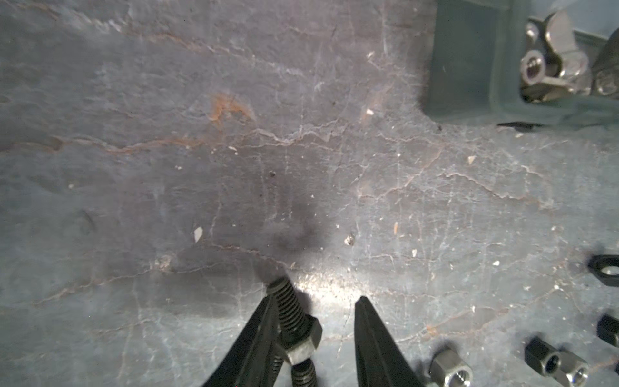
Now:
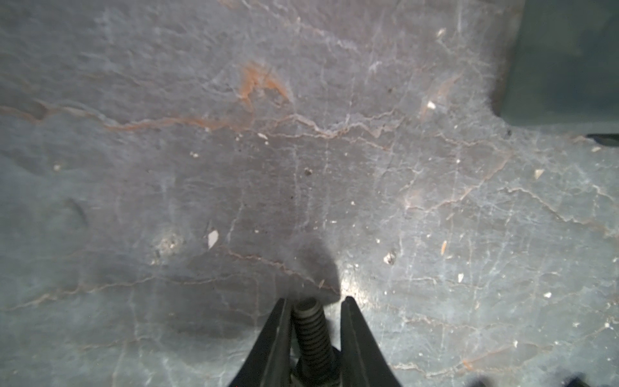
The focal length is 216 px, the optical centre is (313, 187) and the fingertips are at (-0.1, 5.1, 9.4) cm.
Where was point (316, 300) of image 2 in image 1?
[287, 278]
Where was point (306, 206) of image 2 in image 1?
[273, 201]
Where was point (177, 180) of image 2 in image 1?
[166, 189]
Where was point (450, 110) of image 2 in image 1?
[386, 114]
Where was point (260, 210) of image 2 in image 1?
[235, 207]
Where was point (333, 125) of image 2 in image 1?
[290, 135]
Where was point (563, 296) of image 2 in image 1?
[511, 263]
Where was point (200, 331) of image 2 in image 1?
[193, 313]
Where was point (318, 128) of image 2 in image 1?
[277, 138]
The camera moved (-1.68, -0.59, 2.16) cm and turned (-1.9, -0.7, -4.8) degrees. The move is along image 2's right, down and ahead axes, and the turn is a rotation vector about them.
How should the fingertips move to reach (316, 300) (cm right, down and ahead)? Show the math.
Match in image 1: (287, 278)
Lens distortion: small
With the camera's turn undone = (287, 278) rotated by (1.9, 0.7, 4.8) degrees = (283, 267)
Shift in x = 283 - 316 = -33 px
Pixels from centre = 283 - 313 = -30 px
Depth = (focal length · move right - pixels from centre · move ahead) / shift = (216 · (-1.68) - (-30) · 2.16) / (-33) = (-362.88 - (-64.8)) / (-33) = -298.08 / (-33) = 9.0 cm
Right of the camera ≈ 0.1 cm
Down from the camera ≈ 4.4 cm
Offset = (right, down, depth) - fingertips = (0.1, 4.4, 9.0) - (-0.1, 5.1, 9.4) = (0.2, -0.7, -0.4) cm
Would the fingertips close on that exact spot? yes
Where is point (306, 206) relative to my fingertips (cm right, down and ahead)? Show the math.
Match in image 1: (273, 201)
Lens distortion: small
With the camera's turn undone = (273, 201) rotated by (1.9, 0.7, 4.8) degrees = (275, 191)
Shift in x = 275 - 306 = -31 px
Pixels from centre = 275 - 313 = -38 px
Depth = (focal length · move right - pixels from centre · move ahead) / shift = (216 · (-1.68) - (-38) · 2.16) / (-31) = (-362.88 - (-82.08)) / (-31) = -280.8 / (-31) = 9.1 cm
Right of the camera = (x - centre x) · depth / focal length = (306 - 313) · 9.1 / 216 = -0.3 cm
Down from the camera = (y - centre y) · depth / focal length = (206 - 187) · 9.1 / 216 = 0.8 cm
Offset = (right, down, depth) - fingertips = (-0.3, 0.8, 9.1) - (-0.1, 5.1, 9.4) = (-0.2, -4.3, -0.3) cm
Would the fingertips close on that exact spot? no
